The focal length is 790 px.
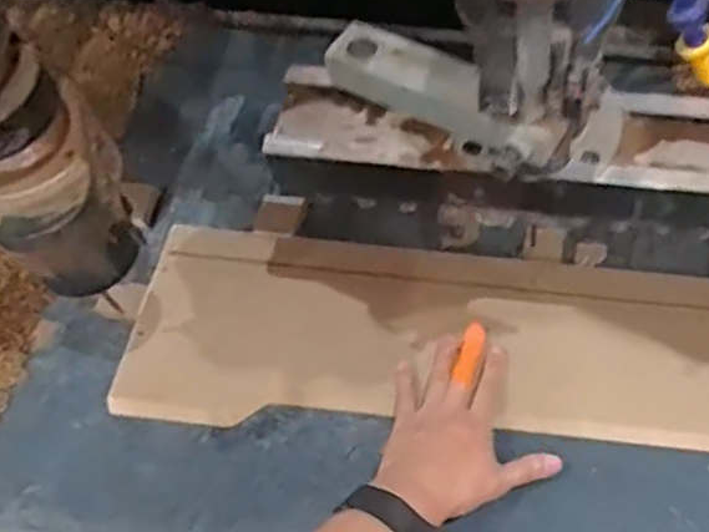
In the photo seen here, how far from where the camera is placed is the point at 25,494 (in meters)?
0.664

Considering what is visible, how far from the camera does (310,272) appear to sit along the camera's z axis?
0.719 meters

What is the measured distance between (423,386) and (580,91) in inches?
12.52

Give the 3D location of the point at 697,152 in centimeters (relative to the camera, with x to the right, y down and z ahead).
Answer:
(22.5, -7.6, 49.8)

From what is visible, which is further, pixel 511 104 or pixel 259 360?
pixel 259 360

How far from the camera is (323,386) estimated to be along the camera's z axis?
0.661 meters

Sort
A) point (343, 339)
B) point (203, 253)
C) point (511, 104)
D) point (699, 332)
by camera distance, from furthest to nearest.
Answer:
point (203, 253)
point (343, 339)
point (699, 332)
point (511, 104)

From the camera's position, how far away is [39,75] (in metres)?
0.508

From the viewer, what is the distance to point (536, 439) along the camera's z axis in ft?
1.957

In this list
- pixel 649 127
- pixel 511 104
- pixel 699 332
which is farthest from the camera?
pixel 699 332

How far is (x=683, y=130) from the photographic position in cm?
50.6

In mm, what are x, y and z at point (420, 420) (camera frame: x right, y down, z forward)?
(51, 119, 597)

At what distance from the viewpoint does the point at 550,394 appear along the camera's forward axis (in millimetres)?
612

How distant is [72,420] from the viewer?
27.08 inches

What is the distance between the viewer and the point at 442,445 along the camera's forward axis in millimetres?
574

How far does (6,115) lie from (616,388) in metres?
0.446

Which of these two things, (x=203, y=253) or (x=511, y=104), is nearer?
(x=511, y=104)

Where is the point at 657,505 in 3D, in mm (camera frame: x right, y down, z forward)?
(231, 184, 560)

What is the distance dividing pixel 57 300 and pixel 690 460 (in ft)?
1.822

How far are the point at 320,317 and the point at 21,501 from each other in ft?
0.875

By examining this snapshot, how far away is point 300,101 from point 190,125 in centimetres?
30.1

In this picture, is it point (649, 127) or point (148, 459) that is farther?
point (148, 459)

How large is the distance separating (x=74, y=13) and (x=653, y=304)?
69.5cm
